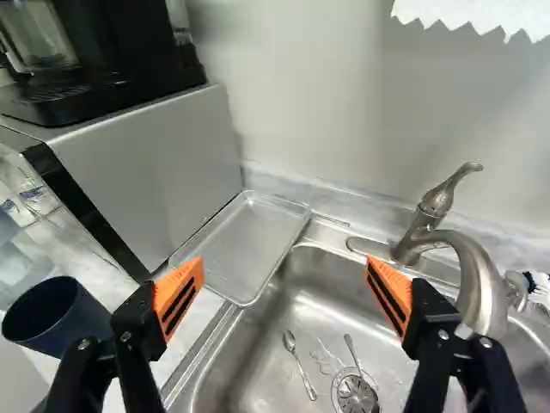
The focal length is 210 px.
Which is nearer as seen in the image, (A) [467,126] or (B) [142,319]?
(B) [142,319]

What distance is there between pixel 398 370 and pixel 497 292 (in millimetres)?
402

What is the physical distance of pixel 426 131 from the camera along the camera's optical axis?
398 mm

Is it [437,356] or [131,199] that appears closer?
[437,356]

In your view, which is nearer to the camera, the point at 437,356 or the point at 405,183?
the point at 437,356

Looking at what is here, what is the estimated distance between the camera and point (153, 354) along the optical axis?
0.373 feet

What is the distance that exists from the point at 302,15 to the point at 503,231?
23.64 inches

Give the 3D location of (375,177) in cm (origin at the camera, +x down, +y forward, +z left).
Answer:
(-9.5, 50.3, -22.8)

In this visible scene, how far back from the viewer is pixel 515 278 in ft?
1.25

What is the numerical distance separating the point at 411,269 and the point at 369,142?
300 millimetres

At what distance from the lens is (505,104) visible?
12.71 inches

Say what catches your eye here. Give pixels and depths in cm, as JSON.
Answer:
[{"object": "cup", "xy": [53, 311], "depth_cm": 28.5}, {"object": "microwave", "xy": [159, 163], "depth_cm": 37.1}, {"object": "empty metal tray", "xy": [249, 240], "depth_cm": 53.2}]

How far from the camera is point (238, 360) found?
42.8cm

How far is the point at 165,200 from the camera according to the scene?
0.41m

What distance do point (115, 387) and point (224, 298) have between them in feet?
0.69

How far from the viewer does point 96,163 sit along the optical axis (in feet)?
0.94

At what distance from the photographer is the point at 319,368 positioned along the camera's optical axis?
509mm

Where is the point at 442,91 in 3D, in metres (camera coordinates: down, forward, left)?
(-0.220, 0.352, -0.281)
